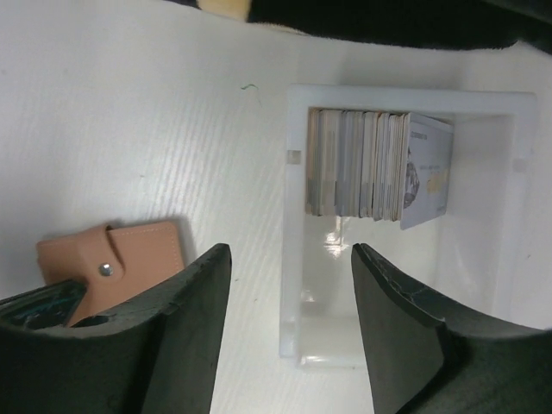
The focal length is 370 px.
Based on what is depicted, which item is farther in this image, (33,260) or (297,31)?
(33,260)

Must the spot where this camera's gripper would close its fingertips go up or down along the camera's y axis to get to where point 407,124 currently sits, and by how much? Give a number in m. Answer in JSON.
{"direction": "up", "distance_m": 0.058}

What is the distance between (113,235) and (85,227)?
0.03 meters

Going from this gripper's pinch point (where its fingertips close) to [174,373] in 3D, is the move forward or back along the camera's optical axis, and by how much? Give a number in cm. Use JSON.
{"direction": "back", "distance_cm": 6.7}

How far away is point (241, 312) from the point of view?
279 millimetres

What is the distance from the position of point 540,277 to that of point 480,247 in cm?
5.1

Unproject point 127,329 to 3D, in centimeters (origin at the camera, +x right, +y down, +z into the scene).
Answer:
(-2.6, 2.1, 6.6)

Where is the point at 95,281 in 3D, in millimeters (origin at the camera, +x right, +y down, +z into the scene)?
(-126, 52, 265)

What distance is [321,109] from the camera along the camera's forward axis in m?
0.18

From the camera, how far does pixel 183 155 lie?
0.26 metres

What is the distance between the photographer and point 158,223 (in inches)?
10.40

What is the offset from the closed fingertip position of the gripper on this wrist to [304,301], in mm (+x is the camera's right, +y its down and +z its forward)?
(15, 52, 124)

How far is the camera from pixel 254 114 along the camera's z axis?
25.6 cm

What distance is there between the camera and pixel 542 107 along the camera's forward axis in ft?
0.80

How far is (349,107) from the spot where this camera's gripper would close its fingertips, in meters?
0.08

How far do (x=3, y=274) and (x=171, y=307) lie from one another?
27.0 cm

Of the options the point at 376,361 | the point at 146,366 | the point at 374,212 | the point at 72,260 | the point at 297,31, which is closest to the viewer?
the point at 146,366

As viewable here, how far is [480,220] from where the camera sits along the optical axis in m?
0.26

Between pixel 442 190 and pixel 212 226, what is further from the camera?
pixel 212 226

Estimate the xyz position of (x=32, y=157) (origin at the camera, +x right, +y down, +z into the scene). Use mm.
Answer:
(-171, -35, 269)

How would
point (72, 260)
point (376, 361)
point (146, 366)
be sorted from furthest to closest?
point (72, 260) → point (376, 361) → point (146, 366)

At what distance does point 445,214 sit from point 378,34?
5.14 inches

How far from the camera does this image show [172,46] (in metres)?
0.25

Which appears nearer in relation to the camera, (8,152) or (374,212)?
(374,212)

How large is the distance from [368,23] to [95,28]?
0.591 ft

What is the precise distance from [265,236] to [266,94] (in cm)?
9.9

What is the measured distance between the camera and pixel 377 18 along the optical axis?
23.0 centimetres
